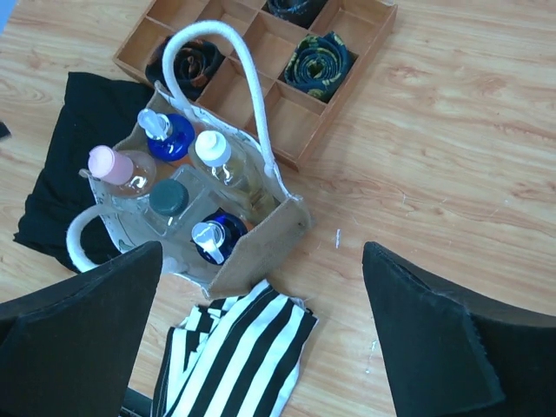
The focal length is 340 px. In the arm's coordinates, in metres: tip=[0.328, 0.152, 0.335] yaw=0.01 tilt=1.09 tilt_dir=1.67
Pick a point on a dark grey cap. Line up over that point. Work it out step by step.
Dark grey cap: at (168, 198)
Going straight down, the gripper lands at: (312, 271)
Gap right in the picture ≈ -0.120 m
Gap up in the picture ≈ 0.063 m
Picture right, in the arm's axes = (cos(yaw), sin(yaw)) = (cos(0.01), sin(0.01)) = (1.000, 0.010)
Picture up, in the arm's axes = (-sin(yaw), cos(yaw)) = (-0.010, 1.000)
Move = gap right · picture right + gap up · picture up = -0.120 · (1.000, 0.010) + 0.063 · (-0.010, 1.000) = (-0.121, 0.062) m
New position = tip + move = (0.328, 0.152) + (-0.121, 0.062) = (0.207, 0.214) m
Length of the move = √((-0.121)² + 0.062²) = 0.136 m
Lined up to begin with (within 0.02 m)? 0.136 ≥ 0.02, so no
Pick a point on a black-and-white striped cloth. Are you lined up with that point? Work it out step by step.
Black-and-white striped cloth: at (234, 356)
Going straight down, the gripper lands at: (312, 271)
Gap right in the picture ≈ -0.101 m
Gap up in the picture ≈ -0.108 m
Picture right, in the arm's axes = (cos(yaw), sin(yaw)) = (cos(0.01), sin(0.01)) = (1.000, 0.010)
Picture up, in the arm's axes = (-sin(yaw), cos(yaw)) = (-0.010, 1.000)
Move = gap right · picture right + gap up · picture up = -0.101 · (1.000, 0.010) + (-0.108) · (-0.010, 1.000) = (-0.100, -0.109) m
New position = tip + move = (0.328, 0.152) + (-0.100, -0.109) = (0.228, 0.043) m
Length of the move = √((-0.100)² + (-0.109)²) = 0.148 m
Lined up (within 0.02 m)? 0.148 ≥ 0.02, so no
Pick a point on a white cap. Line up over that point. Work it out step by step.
White cap: at (213, 149)
Going straight down, the gripper lands at: (312, 271)
Gap right in the picture ≈ -0.075 m
Gap up in the picture ≈ 0.106 m
Picture right, in the arm's axes = (cos(yaw), sin(yaw)) = (cos(0.01), sin(0.01)) = (1.000, 0.010)
Picture up, in the arm's axes = (-sin(yaw), cos(yaw)) = (-0.010, 1.000)
Move = gap right · picture right + gap up · picture up = -0.075 · (1.000, 0.010) + 0.106 · (-0.010, 1.000) = (-0.076, 0.105) m
New position = tip + move = (0.328, 0.152) + (-0.076, 0.105) = (0.252, 0.257) m
Length of the move = √((-0.076)² + 0.105²) = 0.130 m
Lined up to begin with (within 0.02 m)? 0.130 ≥ 0.02, so no
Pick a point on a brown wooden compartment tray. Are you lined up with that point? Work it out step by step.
Brown wooden compartment tray: at (295, 122)
Going straight down, the gripper lands at: (312, 271)
Gap right in the picture ≈ -0.019 m
Gap up in the picture ≈ 0.218 m
Picture right, in the arm's axes = (cos(yaw), sin(yaw)) = (cos(0.01), sin(0.01)) = (1.000, 0.010)
Picture up, in the arm's axes = (-sin(yaw), cos(yaw)) = (-0.010, 1.000)
Move = gap right · picture right + gap up · picture up = -0.019 · (1.000, 0.010) + 0.218 · (-0.010, 1.000) = (-0.021, 0.218) m
New position = tip + move = (0.328, 0.152) + (-0.021, 0.218) = (0.307, 0.370) m
Length of the move = √((-0.021)² + 0.218²) = 0.219 m
Lined up (within 0.02 m)? 0.219 ≥ 0.02, so no
